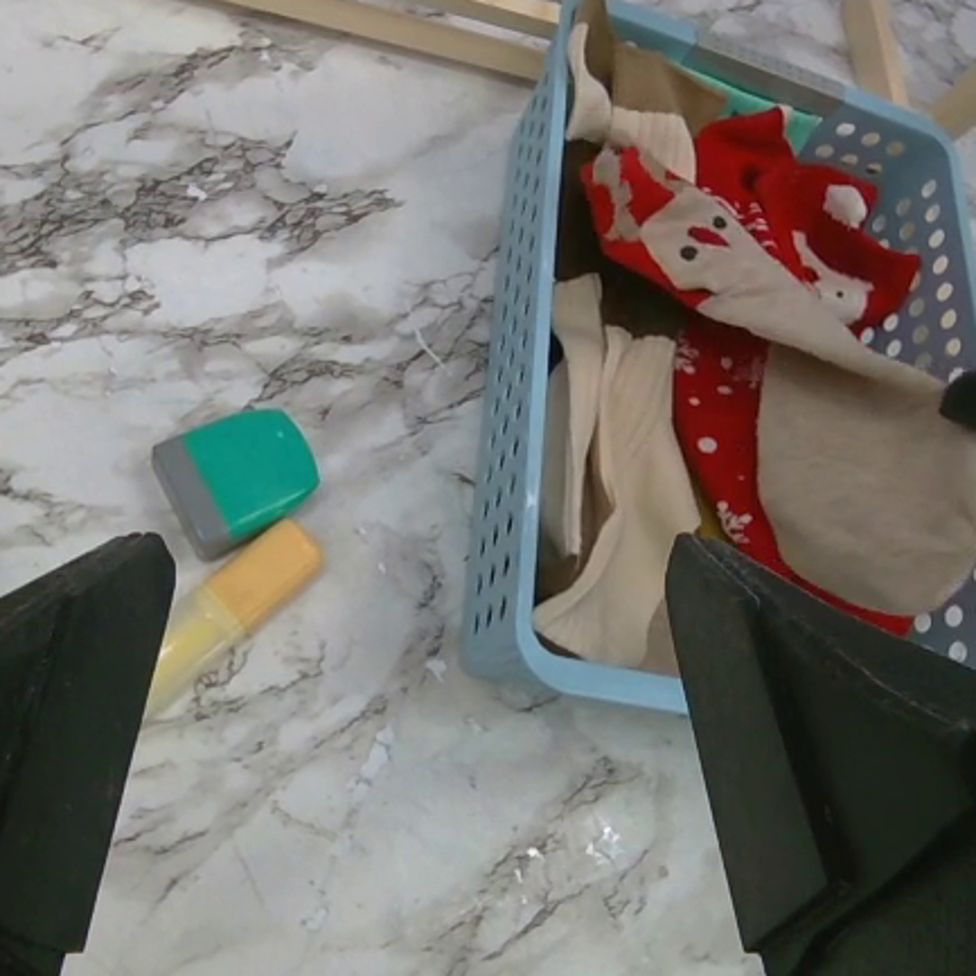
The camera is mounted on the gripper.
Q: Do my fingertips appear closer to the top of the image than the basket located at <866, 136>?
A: No.
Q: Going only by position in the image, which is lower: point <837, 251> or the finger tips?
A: In the image, the finger tips appear lower than point <837, 251>.
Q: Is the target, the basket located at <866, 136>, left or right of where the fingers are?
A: It's right for the basket located at <866, 136>.
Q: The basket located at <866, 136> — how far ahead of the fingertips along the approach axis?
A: 307 millimetres from the fingertips.
